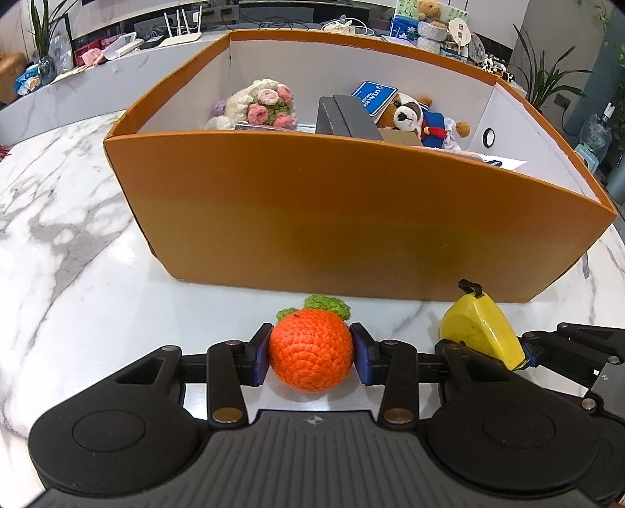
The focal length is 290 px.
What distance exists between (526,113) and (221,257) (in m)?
0.288

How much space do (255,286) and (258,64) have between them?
0.223 meters

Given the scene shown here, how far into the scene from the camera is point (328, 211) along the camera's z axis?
0.127 m

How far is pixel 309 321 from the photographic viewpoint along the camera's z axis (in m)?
0.123

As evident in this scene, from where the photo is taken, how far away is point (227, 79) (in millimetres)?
240

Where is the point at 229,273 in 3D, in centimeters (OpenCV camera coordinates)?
(-5.2, 0.8, 17.4)

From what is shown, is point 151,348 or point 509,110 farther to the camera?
point 509,110

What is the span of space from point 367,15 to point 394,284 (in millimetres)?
1627

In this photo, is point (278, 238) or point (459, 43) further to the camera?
point (459, 43)

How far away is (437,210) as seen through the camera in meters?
0.121

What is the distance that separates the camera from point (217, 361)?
0.088m

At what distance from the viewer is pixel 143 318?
17.0 cm

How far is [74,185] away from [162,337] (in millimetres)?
235

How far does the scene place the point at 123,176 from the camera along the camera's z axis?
0.111 metres

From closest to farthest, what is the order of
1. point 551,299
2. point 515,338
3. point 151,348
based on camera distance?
point 515,338 → point 151,348 → point 551,299

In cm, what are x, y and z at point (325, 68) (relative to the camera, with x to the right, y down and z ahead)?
(1.1, -19.2, 24.6)

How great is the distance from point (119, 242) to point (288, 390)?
7.01 inches

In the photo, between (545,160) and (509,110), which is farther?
(509,110)

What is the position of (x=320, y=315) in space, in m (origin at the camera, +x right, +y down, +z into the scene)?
(0.003, 0.024, 0.127)

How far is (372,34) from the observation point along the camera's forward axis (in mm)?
1111

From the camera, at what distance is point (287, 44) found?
0.225 m

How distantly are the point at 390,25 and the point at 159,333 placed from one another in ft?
5.342

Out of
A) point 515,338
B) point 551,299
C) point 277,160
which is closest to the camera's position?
point 277,160
